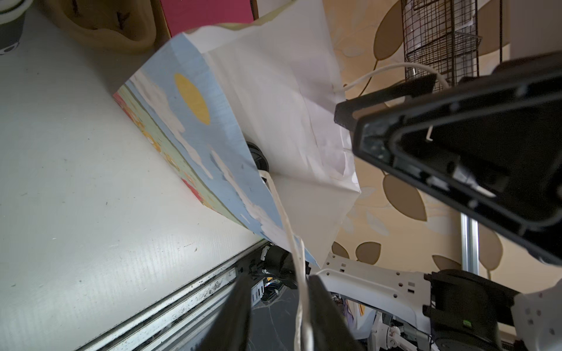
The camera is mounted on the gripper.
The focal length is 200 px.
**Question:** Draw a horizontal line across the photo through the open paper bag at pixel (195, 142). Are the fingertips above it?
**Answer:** No.

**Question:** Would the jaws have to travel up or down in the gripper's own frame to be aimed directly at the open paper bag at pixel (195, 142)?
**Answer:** The gripper should go up.

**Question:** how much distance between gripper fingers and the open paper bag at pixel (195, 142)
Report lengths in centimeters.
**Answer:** That's about 13.3cm.

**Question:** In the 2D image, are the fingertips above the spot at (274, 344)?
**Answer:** Yes.

